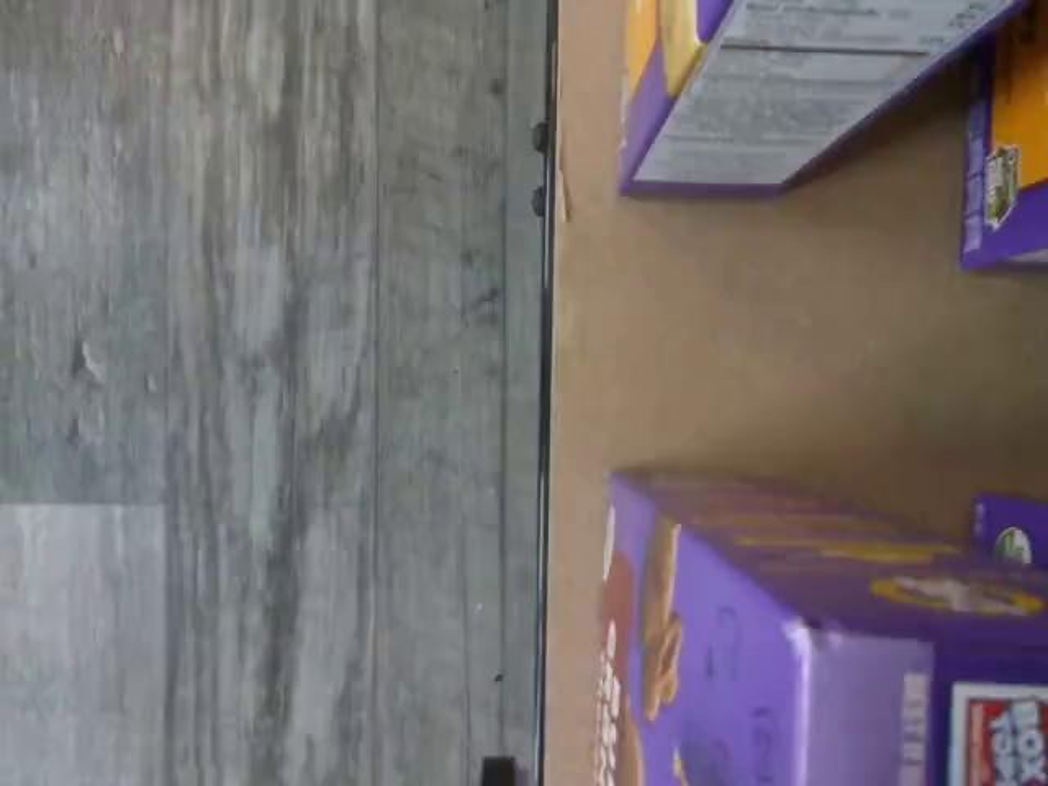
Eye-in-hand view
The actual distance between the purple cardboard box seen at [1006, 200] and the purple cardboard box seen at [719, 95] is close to 0.119 metres.
